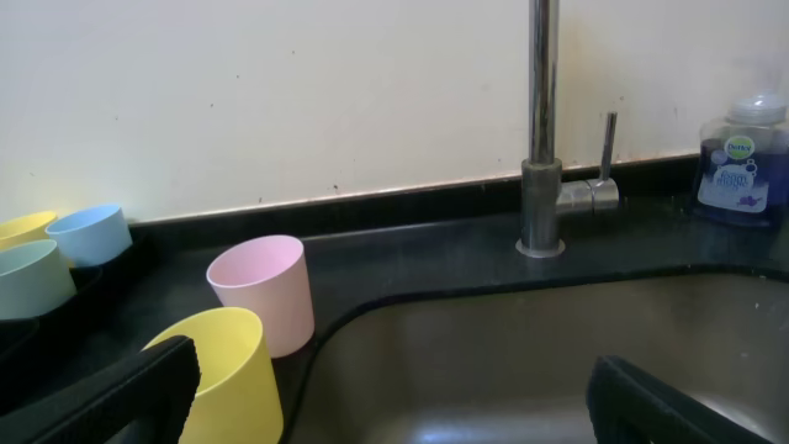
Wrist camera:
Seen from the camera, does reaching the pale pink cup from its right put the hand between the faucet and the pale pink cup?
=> Yes.
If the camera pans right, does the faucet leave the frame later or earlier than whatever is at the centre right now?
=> Later.
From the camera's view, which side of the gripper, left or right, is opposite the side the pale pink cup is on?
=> Right.
